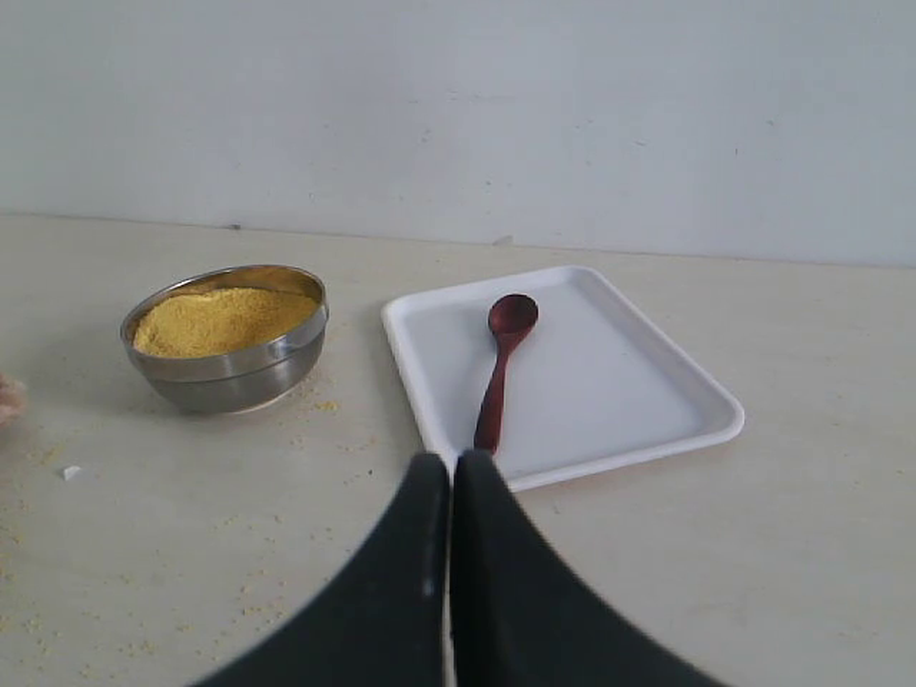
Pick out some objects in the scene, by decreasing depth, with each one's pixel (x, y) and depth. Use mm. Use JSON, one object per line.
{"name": "dark red spoon", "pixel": [511, 318], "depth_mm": 559}
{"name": "white rectangular tray", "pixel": [596, 385], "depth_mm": 491}
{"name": "metal bowl", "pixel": [246, 379], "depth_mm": 459}

